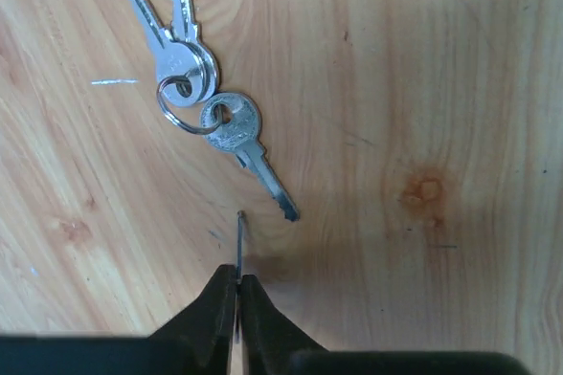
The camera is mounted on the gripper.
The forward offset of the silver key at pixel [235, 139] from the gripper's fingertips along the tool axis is 15mm.
